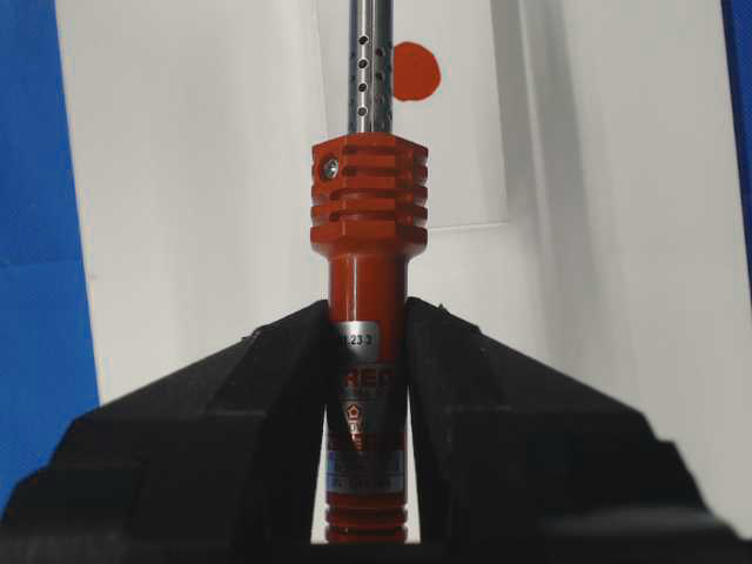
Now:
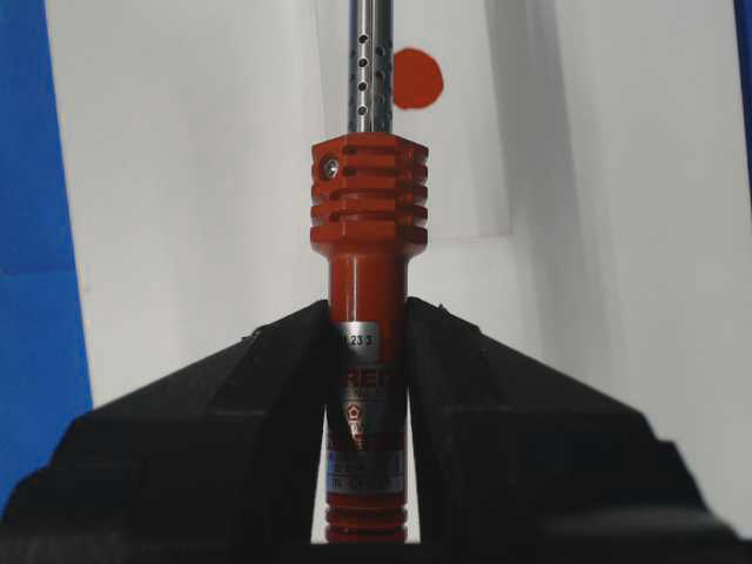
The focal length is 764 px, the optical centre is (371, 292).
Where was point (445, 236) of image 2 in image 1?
[445, 226]
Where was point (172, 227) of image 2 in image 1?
[176, 219]
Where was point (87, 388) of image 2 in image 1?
[94, 379]
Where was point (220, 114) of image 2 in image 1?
[224, 108]
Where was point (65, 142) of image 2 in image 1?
[73, 137]
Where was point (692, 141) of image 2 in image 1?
[688, 131]
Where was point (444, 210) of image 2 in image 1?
[444, 200]
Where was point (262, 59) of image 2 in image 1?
[265, 54]
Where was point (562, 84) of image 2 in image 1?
[559, 76]
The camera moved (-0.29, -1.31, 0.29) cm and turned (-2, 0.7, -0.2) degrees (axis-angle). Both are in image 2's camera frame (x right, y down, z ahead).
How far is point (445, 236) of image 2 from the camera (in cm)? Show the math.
Match in image 1: (445, 226)
Lens distortion: small
With the camera's turn undone = (445, 226) rotated by (2, -0.7, 0.2) degrees = (436, 199)
Parallax in y = 199 - 236 = -37 px
Pixels from centre = 199 - 292 = -93 px
Depth = (focal length * move down - pixels from centre * move ahead) / parallax = (764 * (-1.31) - (-93) * 0.29) / (-37) = (-1000.84 - (-26.97)) / (-37) = -973.87 / (-37) = 26.3 cm
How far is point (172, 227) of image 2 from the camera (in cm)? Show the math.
Match in image 1: (176, 219)
Lens distortion: small
With the camera's turn undone = (176, 219) rotated by (2, -0.7, 0.2) degrees = (166, 191)
Parallax in y = 191 - 227 = -36 px
Pixels from centre = 191 - 292 = -101 px
Depth = (focal length * move down - pixels from centre * move ahead) / parallax = (764 * (-1.31) - (-101) * 0.29) / (-36) = (-1000.84 - (-29.29)) / (-36) = -971.55 / (-36) = 27.0 cm
